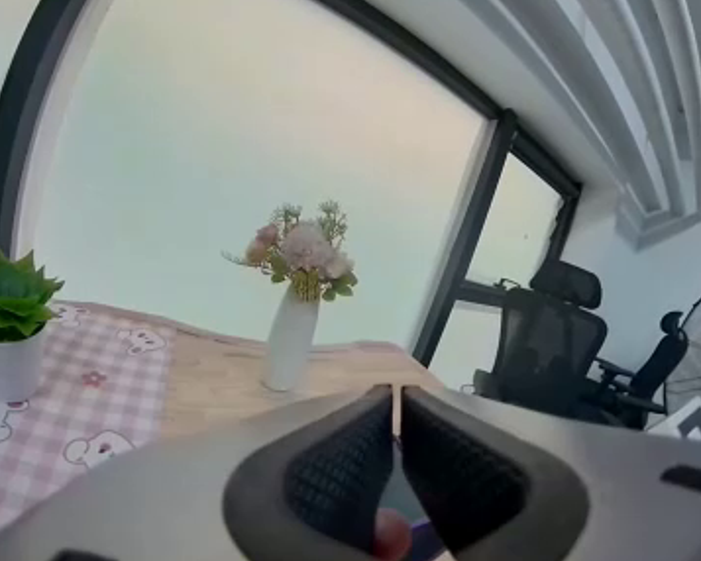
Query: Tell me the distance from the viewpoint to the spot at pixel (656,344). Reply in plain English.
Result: Seen from the camera, the spot at pixel (656,344) lies at a depth of 166.5 centimetres.
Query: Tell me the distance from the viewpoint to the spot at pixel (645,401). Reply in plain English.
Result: Seen from the camera, the spot at pixel (645,401) lies at a depth of 98.5 centimetres.
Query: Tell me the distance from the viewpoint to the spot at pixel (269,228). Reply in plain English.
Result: Seen from the camera, the spot at pixel (269,228) lies at a depth of 46.4 centimetres.
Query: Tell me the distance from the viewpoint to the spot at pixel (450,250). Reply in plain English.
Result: Seen from the camera, the spot at pixel (450,250) lies at a depth of 132.8 centimetres.
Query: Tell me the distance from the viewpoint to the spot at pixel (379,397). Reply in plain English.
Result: Seen from the camera, the spot at pixel (379,397) lies at a depth of 10.3 centimetres.
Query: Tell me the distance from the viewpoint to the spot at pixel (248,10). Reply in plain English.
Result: Seen from the camera, the spot at pixel (248,10) lies at a depth of 71.9 centimetres.
